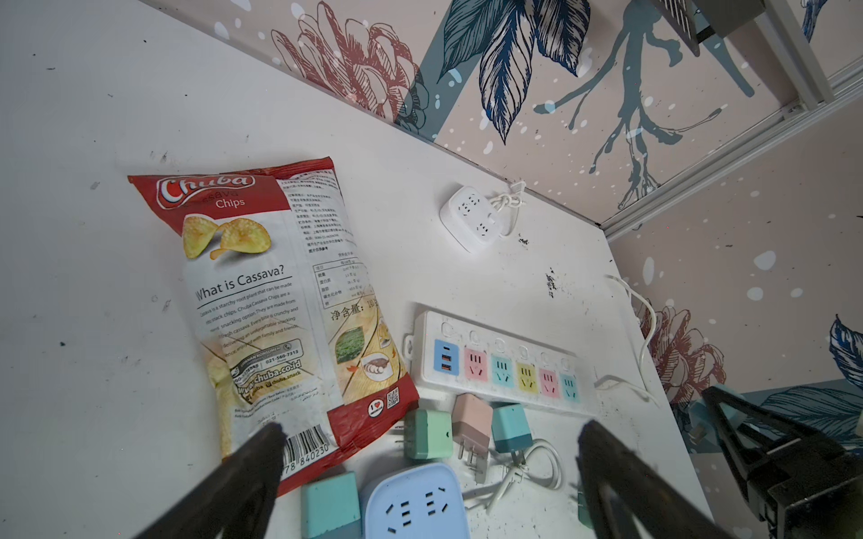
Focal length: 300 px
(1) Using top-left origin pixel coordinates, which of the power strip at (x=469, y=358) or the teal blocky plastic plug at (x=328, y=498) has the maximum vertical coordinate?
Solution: The teal blocky plastic plug
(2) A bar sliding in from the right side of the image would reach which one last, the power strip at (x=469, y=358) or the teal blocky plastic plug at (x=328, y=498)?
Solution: The teal blocky plastic plug
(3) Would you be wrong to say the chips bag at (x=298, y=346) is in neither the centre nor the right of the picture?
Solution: No
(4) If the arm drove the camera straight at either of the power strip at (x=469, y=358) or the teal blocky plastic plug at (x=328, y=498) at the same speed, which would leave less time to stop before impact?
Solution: The teal blocky plastic plug
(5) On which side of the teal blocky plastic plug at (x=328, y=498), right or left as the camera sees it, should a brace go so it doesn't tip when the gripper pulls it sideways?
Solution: Right
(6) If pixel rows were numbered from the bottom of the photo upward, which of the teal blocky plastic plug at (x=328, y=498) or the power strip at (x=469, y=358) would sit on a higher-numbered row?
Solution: The power strip
